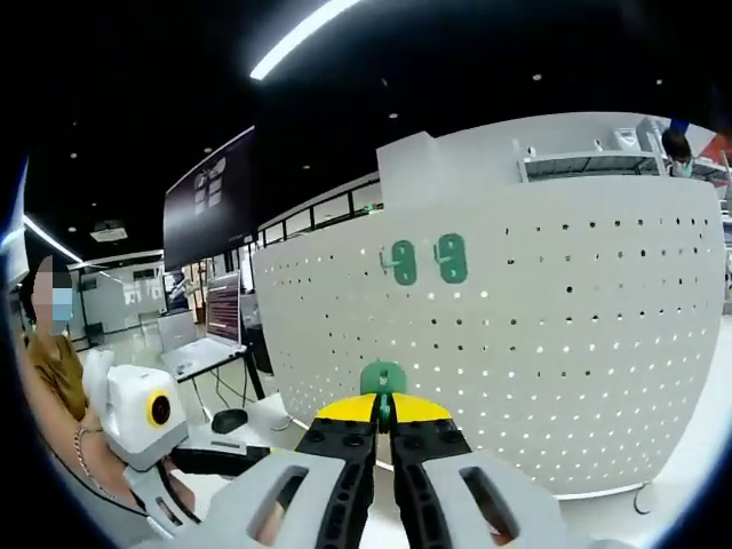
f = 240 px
[request] How far into the scene is point (x=220, y=288), counting from the camera?
[reply] Looks like 29.8 inches.
[request] How far into the scene is the mounted hooks near (x=453, y=259), counting from the camera?
[reply] Looks like 8.3 inches.
[request] How far into the scene is point (x=558, y=403), counting from the camera?
[reply] Looks like 6.3 inches.
[request] How far into the scene is point (x=446, y=137), counting from the camera?
[reply] Looks like 95.2 inches.
[request] How far into the scene is point (x=348, y=293), counting from the camera?
[reply] Looks like 11.5 inches.
[request] How far into the scene is point (x=526, y=342), counting from the camera?
[reply] Looks like 7.1 inches.
[request] Which lies at the greater depth: point (x=459, y=153) or point (x=307, y=255)?
[reply] Looks like point (x=459, y=153).
[request] Report the point-to-point distance between the mounted hooks near (x=453, y=259) and point (x=446, y=137).
[reply] Approximately 112.8 inches.
